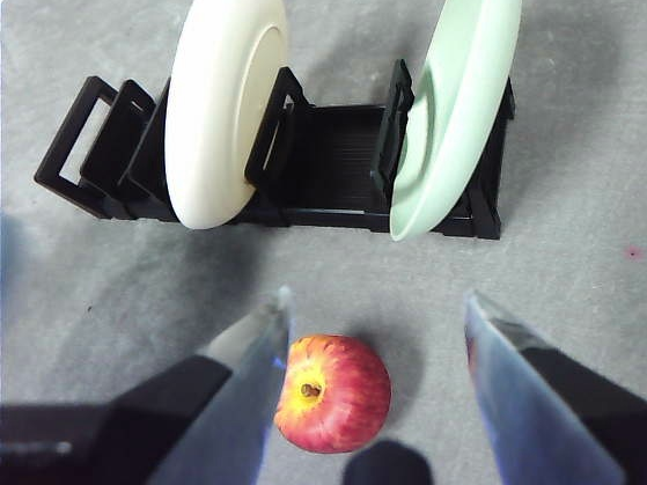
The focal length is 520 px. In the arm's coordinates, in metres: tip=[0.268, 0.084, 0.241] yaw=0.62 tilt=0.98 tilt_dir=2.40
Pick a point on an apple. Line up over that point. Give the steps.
Apple: pixel (333, 394)
Going straight down, the gripper lands at: (489, 445)
Gap right in the image ≈ -0.080 m
Gap up in the image ≈ 0.023 m
Image right, in the arm's axes = (cos(yaw), sin(yaw)) = (cos(0.62), sin(0.62)) = (0.814, 0.581)
Image up, in the arm's axes = (-sin(yaw), cos(yaw)) = (-0.581, 0.814)
Move = gap right × image right + gap up × image up = -0.080 × (0.814, 0.581) + 0.023 × (-0.581, 0.814) = (-0.078, -0.028) m
New position = tip + move = (0.268, 0.084) + (-0.078, -0.028) = (0.190, 0.056) m
Length of the move = √((-0.078)² + (-0.028)²) = 0.083 m
Lined up already (within 0.02 m)? 0.083 ≥ 0.02, so no
